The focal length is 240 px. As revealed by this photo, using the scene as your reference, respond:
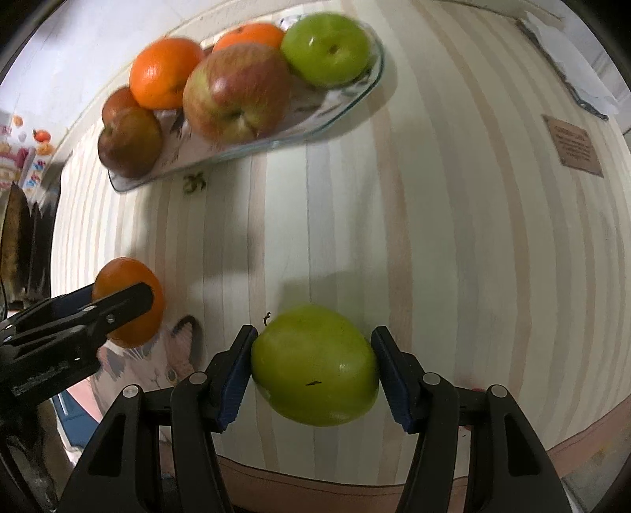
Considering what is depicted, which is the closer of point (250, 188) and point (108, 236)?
point (250, 188)

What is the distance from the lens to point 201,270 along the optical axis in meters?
0.156

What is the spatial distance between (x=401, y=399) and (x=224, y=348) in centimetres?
11.8

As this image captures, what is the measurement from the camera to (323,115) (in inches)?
4.76

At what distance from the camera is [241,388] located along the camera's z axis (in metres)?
0.084

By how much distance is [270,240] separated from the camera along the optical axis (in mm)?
143

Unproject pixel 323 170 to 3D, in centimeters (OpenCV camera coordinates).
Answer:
(0.5, -5.8, 13.7)

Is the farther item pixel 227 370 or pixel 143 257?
pixel 143 257

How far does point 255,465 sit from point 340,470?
6.6 centimetres

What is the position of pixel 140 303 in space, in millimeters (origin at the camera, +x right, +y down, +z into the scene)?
(-99, 20, 113)

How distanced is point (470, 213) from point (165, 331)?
0.226 metres

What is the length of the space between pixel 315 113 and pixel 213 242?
10.7 cm

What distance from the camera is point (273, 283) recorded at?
141mm

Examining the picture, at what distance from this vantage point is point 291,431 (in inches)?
5.21

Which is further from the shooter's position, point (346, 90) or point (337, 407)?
point (346, 90)

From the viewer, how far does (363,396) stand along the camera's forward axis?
83mm

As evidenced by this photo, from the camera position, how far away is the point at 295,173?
141 mm

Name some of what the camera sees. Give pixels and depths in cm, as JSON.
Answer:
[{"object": "green apple", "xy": [314, 364], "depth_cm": 8.3}, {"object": "fruit tray", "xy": [347, 109], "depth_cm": 10.8}]
